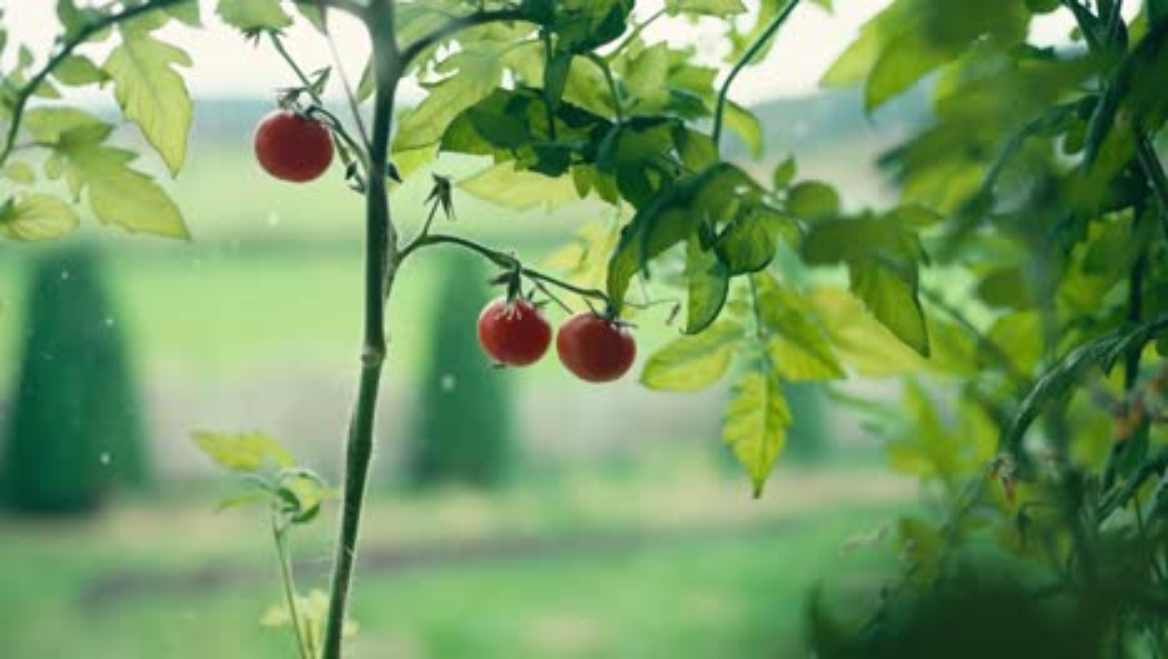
1. Edge to edge, how wide is the ripe red tomato @ (595, 348)? Give it in mm. A rough figure will do.
about 30 millimetres
2. Before I do anything, I need to know how wide the red tomato @ (293, 146) is. Give it in mm. A rough figure will do.
about 31 millimetres
3. Quick one: depth of the ripe red tomato @ (595, 348)? Give it in mm. A rough figure will do.
about 816 millimetres
